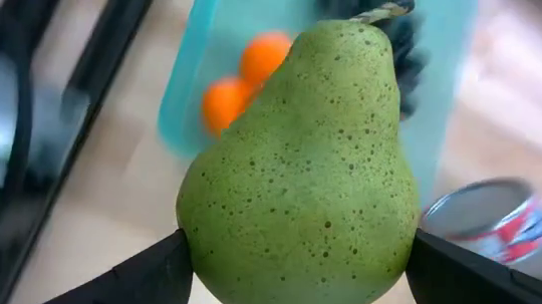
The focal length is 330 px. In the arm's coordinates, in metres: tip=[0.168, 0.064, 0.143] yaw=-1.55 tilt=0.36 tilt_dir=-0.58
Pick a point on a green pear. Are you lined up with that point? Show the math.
Green pear: at (301, 175)
Where the gripper would land: (301, 240)
Error right in the image ≈ -0.008 m
Error up in the image ≈ 0.023 m
Image right, in the arm's axes = (cos(yaw), sin(yaw)) = (cos(-1.55), sin(-1.55)) = (0.021, -1.000)
Image up, in the arm's axes = (-sin(yaw), cos(yaw)) = (1.000, 0.021)
Move = error right × image right + error up × image up = -0.008 × (0.021, -1.000) + 0.023 × (1.000, 0.021) = (0.023, 0.008) m
New position = tip + move = (0.168, 0.064) + (0.023, 0.008) = (0.191, 0.072) m
Distance to move = √(0.023² + 0.008²) = 0.024 m
Lined up (within 0.02 m)? 0.024 ≥ 0.02, so no
